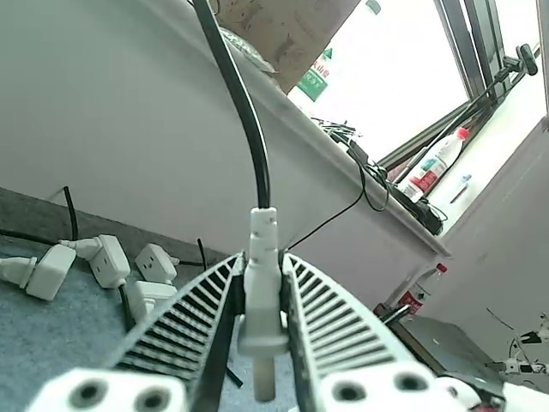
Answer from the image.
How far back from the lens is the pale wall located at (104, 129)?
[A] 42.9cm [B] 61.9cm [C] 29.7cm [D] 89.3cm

[A]

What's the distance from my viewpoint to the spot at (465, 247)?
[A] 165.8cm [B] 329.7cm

[A]

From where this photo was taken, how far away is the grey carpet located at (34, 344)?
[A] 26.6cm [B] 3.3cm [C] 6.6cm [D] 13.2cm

[A]

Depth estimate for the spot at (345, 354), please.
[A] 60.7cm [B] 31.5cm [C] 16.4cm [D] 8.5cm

[D]

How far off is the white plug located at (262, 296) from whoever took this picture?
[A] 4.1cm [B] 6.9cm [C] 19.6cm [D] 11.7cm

[D]

